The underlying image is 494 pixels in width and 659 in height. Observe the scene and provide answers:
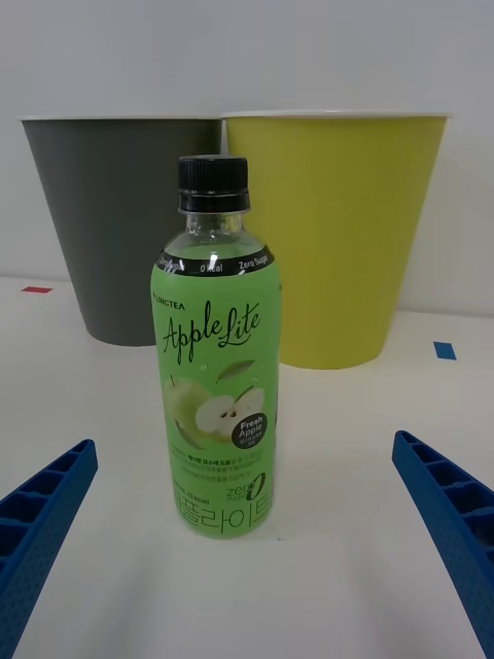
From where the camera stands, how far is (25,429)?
1.064 ft

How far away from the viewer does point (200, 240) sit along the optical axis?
0.561ft

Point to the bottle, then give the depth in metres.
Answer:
[216,360], 0.179 metres

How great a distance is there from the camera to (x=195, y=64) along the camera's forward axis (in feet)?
1.530

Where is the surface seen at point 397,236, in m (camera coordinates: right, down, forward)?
(0.136, -0.084, 0.353)

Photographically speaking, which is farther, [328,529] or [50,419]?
[50,419]

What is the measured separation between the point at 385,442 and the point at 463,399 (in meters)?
0.105

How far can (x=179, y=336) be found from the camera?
6.98 inches

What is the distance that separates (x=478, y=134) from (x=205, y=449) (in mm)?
444

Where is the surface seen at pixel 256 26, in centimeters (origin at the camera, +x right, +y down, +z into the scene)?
(1.5, -33.5, 43.6)

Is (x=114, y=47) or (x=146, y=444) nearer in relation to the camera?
(x=146, y=444)

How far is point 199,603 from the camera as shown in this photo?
0.667ft

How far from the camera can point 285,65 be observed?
446 mm

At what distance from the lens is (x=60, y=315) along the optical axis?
1.730 feet

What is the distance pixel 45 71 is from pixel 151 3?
162 millimetres

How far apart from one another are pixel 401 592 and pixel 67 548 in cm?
18.6

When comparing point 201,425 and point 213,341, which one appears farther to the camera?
point 201,425

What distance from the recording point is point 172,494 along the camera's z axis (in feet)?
0.872
